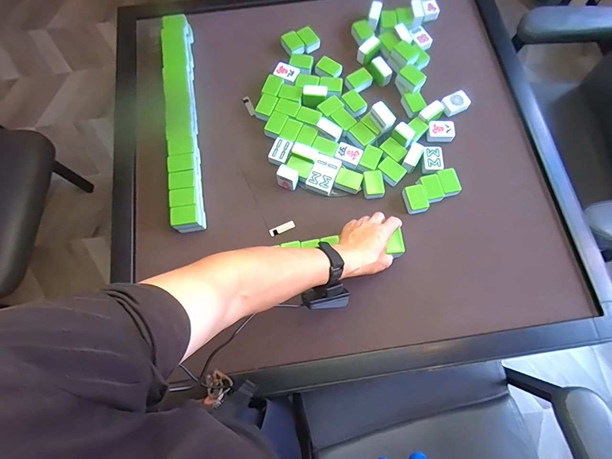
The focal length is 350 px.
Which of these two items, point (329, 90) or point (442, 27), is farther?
point (442, 27)

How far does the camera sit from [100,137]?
1492 mm

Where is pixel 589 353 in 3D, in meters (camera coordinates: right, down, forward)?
(1.017, 0.445, 1.239)

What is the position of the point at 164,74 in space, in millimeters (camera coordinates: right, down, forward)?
(-299, -327, 729)

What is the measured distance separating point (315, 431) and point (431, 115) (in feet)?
2.43

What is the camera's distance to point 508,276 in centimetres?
66.9

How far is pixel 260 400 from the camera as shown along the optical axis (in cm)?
58.1

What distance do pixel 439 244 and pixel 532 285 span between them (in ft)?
0.60

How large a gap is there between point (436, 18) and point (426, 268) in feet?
1.92

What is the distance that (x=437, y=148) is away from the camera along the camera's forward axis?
2.300ft

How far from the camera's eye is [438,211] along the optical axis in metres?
0.72

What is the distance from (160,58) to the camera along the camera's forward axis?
0.75 meters

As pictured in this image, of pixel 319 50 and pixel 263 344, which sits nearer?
pixel 263 344

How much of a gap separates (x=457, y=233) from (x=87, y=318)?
0.67 m

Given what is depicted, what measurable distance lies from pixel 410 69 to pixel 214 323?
0.66 m

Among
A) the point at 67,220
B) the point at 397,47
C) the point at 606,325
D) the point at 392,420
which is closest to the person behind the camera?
the point at 606,325

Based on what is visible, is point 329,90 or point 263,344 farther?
point 329,90

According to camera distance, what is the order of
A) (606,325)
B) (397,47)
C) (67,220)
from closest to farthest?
(606,325)
(397,47)
(67,220)

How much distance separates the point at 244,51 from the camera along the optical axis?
862 millimetres

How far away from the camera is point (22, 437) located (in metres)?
0.14

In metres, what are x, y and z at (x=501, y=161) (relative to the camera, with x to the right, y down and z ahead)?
(0.426, -0.147, 0.750)

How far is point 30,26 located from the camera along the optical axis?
159.6 cm

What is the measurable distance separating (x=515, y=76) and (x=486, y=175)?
0.26m
